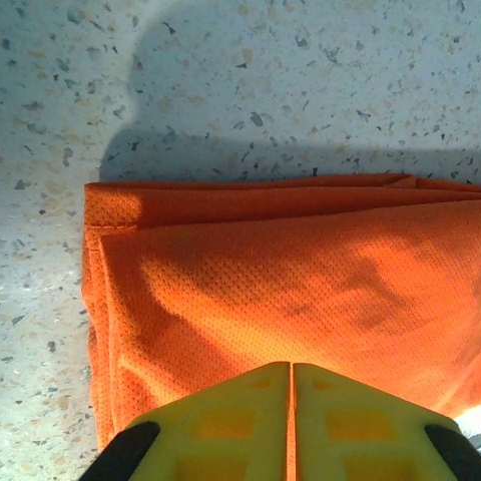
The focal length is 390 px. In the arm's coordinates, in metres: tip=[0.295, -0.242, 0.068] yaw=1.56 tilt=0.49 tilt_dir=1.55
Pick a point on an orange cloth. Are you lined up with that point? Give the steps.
Orange cloth: pixel (378, 280)
Where the gripper would land: (248, 319)
Offset right in the picture ≈ 0.050 m
Offset up in the picture ≈ -0.002 m
Picture right, in the arm's axes = (cos(yaw), sin(yaw)) = (cos(1.56), sin(1.56)) = (0.011, 1.000)
Picture up, in the arm's axes = (-sin(yaw), cos(yaw)) = (-1.000, 0.011)
Move = offset right × picture right + offset up × picture up = 0.050 × (0.011, 1.000) + (-0.002) × (-1.000, 0.011) = (0.003, 0.050) m
Target = tip + move = (0.295, -0.242) + (0.003, 0.050) = (0.298, -0.192) m
Distance to move = √(0.003² + 0.050²) = 0.050 m
Lined up (within 0.02 m)? 0.050 ≥ 0.02, so no
